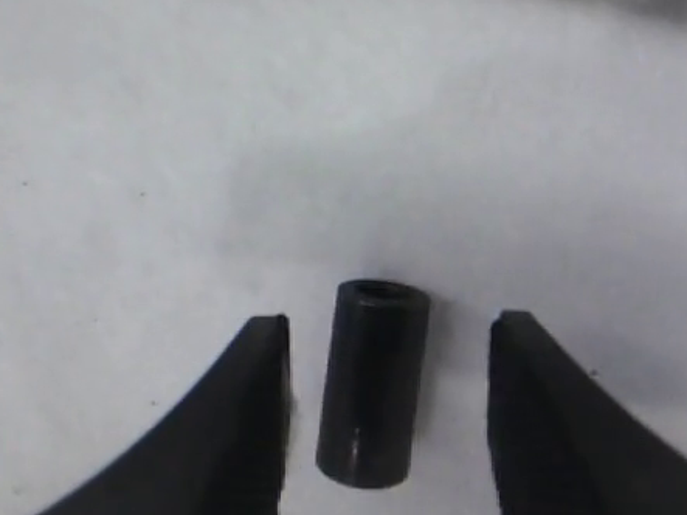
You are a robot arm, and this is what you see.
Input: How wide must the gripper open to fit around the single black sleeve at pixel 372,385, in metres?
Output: 0.018m.
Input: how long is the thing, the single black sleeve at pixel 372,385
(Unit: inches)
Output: 1.5in.
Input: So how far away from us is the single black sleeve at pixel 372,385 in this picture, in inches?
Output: 5.5in.
